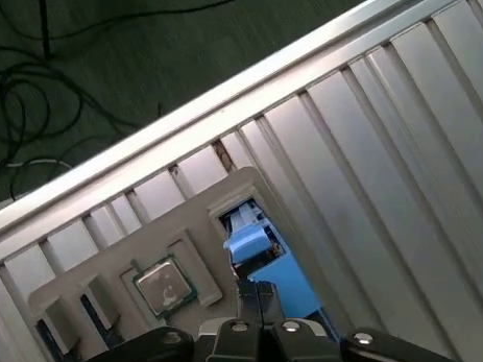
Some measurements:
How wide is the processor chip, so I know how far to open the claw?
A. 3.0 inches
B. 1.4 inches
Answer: B
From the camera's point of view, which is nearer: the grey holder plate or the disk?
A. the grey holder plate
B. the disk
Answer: B
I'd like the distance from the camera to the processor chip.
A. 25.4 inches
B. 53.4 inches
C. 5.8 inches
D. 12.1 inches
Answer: D
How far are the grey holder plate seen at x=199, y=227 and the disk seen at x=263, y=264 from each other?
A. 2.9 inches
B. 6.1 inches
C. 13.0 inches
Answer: B
